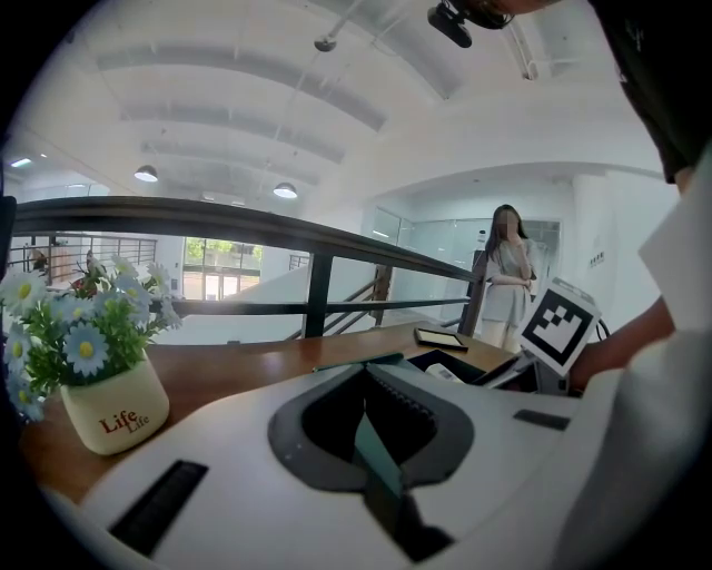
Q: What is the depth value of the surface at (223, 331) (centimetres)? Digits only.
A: 151.5
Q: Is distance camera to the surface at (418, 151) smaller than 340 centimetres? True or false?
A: True
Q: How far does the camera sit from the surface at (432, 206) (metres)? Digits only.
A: 3.807
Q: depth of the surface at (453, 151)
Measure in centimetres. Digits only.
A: 156.2
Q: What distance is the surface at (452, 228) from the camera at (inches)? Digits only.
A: 137.6
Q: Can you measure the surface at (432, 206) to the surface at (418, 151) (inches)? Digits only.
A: 82.3
